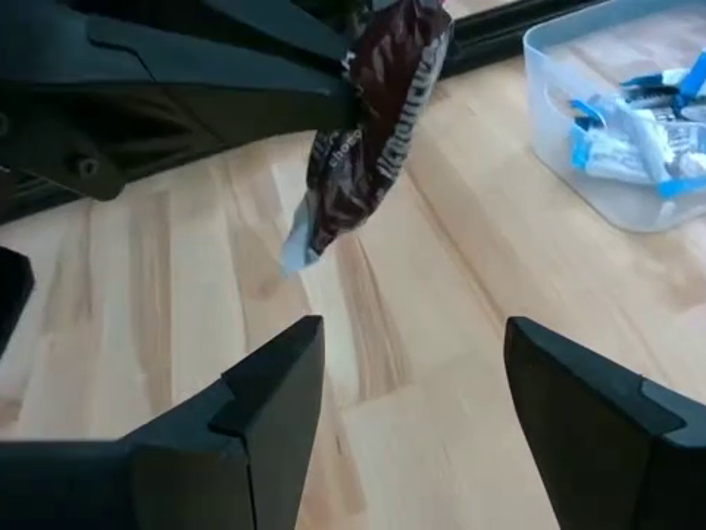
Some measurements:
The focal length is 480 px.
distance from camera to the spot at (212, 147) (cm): 11.6
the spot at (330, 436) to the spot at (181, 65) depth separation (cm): 14.2
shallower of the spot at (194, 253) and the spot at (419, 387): spot at (419, 387)
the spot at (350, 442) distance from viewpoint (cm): 22.9
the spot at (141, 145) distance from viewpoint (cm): 11.8
